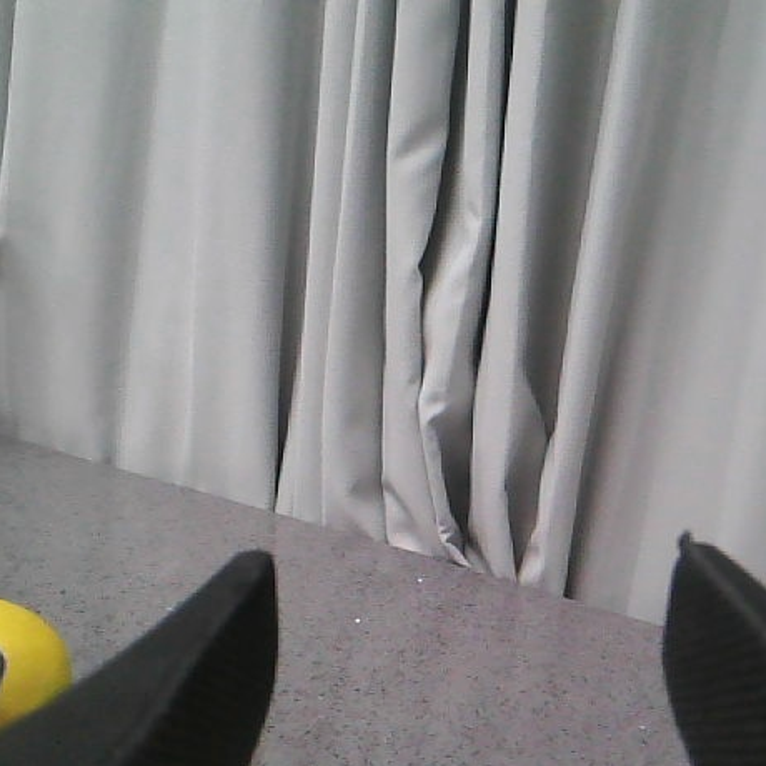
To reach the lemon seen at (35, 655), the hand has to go left.
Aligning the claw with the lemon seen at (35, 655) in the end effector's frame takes 21 cm to the left and 18 cm down.
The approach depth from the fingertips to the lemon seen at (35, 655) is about 22 cm.
